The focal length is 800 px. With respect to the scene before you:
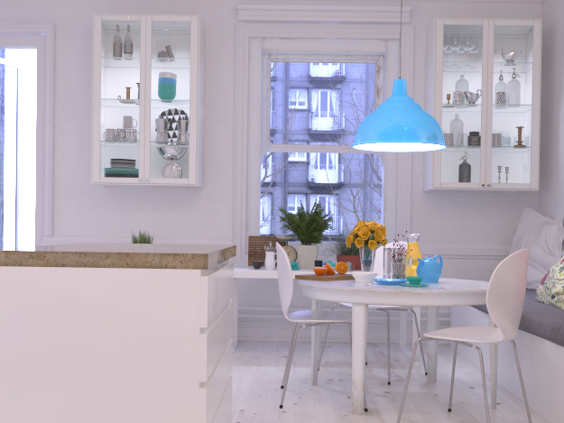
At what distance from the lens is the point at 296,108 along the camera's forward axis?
22.0 ft

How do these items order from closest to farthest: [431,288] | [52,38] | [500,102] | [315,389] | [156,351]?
[156,351] → [431,288] → [315,389] → [500,102] → [52,38]

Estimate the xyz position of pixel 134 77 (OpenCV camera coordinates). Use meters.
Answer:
(-1.13, -1.03, 6.18)

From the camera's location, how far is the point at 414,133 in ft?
14.9

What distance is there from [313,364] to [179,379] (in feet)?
8.02

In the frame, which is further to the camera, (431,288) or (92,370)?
(431,288)

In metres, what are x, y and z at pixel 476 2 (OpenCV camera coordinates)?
(1.58, -1.70, 6.56)

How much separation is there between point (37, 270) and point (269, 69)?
15.3ft

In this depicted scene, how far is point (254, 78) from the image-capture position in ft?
21.7

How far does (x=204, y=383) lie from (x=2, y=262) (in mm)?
678

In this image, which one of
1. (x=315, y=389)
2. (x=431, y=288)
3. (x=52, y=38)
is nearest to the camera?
(x=431, y=288)

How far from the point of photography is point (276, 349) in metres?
6.02

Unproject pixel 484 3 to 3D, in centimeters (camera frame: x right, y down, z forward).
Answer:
(164, -169, 656)

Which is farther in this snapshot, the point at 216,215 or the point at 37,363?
the point at 216,215

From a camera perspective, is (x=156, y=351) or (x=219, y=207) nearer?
(x=156, y=351)

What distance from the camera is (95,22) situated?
620 cm

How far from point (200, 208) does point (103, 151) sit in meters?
0.92

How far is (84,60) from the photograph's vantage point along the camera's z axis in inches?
260

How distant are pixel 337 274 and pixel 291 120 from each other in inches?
93.5

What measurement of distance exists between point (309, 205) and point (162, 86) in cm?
401

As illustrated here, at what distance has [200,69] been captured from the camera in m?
6.29

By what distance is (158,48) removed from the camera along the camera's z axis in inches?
244

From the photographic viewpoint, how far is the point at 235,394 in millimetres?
4362
